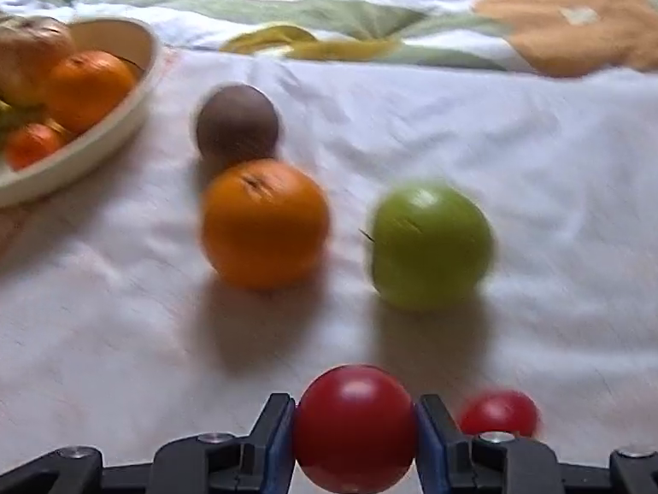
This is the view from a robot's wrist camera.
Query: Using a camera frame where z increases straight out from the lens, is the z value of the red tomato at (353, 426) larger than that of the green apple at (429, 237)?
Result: no
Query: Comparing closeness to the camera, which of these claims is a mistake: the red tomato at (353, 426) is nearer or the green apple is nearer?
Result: the green apple is nearer
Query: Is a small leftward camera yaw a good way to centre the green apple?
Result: no
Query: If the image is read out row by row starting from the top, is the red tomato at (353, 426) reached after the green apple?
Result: yes
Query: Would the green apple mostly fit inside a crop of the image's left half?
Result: no
